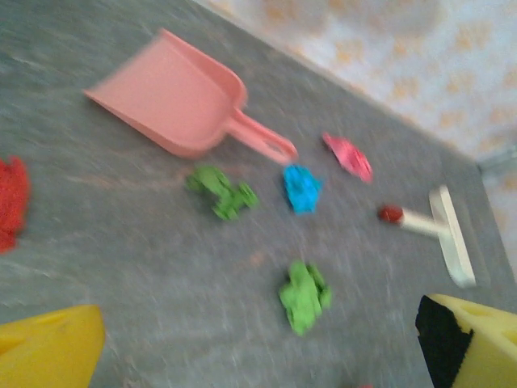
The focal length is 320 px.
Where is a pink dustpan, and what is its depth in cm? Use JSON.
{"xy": [173, 92], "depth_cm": 35.4}
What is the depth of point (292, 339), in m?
0.31
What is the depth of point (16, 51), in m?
0.28
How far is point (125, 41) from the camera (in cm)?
35.2
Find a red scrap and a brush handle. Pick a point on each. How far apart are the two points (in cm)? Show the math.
Red scrap: pixel (14, 186), depth ≈ 22.1 cm
Brush handle: pixel (396, 214), depth ≈ 44.5 cm
Offset across the image ≈ 36.9 cm
Depth offset = 44.5 - 22.1 = 22.4 cm
Straight-line distance = √(offset across the image² + depth offset²) = √(36.9² + 22.4²) = 43.2 cm
